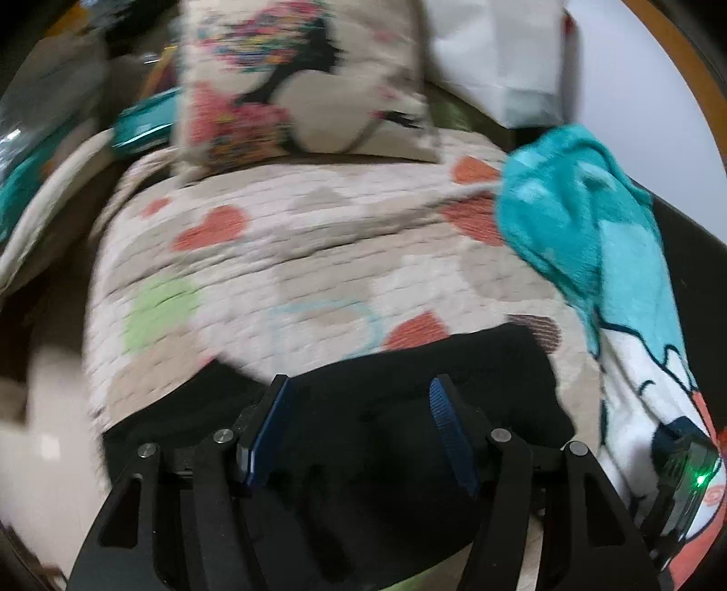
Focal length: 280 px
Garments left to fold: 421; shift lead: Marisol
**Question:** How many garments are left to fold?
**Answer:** 421 garments

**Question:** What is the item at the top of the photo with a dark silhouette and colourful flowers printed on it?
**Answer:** It is a cushion.

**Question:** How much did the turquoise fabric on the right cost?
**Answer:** I can't tell its price from the photo.

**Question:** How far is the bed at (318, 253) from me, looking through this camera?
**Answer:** 27.0 centimeters

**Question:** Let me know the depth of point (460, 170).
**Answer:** 35.2 centimeters

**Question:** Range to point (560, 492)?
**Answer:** 5.3 centimeters

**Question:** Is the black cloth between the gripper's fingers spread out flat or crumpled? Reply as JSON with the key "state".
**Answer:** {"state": "crumpled"}

